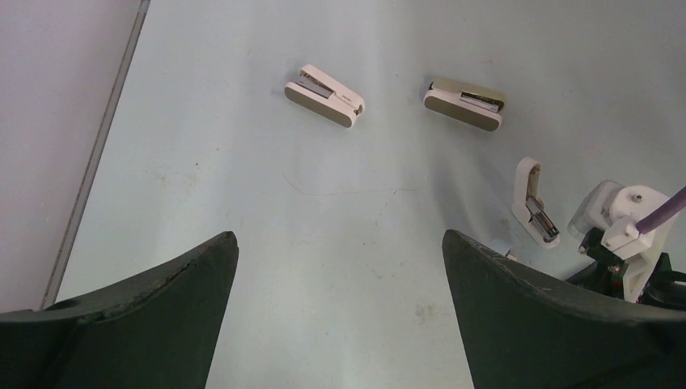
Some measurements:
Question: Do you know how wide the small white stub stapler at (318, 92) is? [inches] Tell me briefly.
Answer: Probably around 1.9 in.

